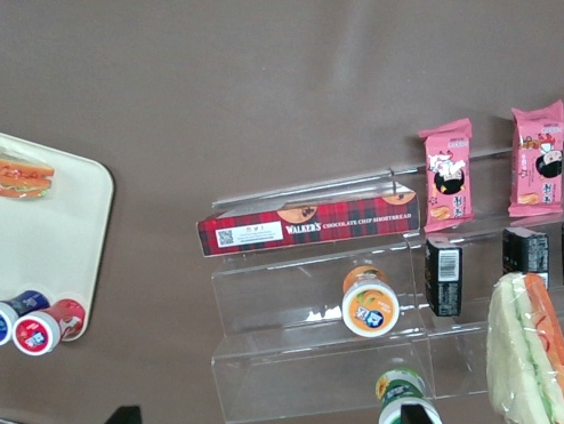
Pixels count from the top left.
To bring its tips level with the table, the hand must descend 446 millimeters.
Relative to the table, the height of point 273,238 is 114 millimeters.
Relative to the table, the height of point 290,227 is 114 millimeters.
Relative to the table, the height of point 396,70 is 0 millimeters.
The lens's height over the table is 586 millimeters.
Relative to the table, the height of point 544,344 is 210 millimeters.
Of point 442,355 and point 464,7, point 464,7 is lower.
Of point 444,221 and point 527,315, point 444,221 is lower.
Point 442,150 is 69 millimeters above the table.
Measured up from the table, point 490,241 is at 18 millimeters.
